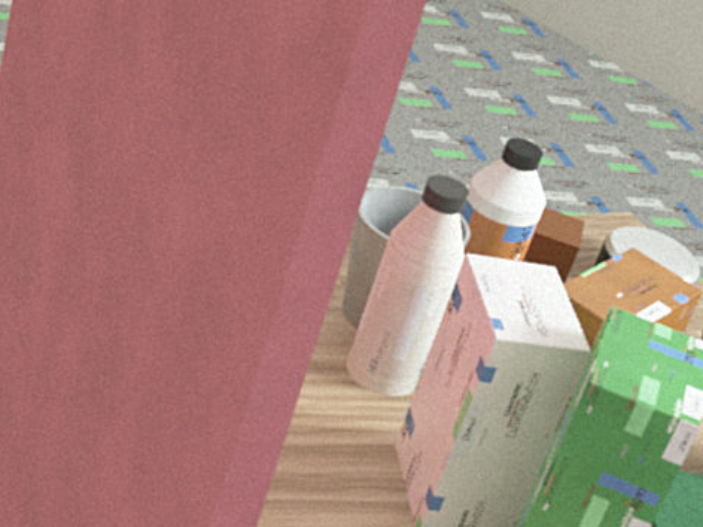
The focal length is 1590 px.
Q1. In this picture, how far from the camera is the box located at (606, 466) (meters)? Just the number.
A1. 0.912

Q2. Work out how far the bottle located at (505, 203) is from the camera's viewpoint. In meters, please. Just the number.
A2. 1.239

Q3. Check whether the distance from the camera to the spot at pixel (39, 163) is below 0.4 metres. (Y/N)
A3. N

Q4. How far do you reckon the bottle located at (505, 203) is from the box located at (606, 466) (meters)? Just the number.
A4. 0.366

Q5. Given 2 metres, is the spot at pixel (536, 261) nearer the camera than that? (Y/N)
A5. Y

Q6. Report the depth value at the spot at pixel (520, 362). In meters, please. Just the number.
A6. 0.960

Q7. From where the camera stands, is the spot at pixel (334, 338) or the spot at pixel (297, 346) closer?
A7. spot at pixel (297, 346)

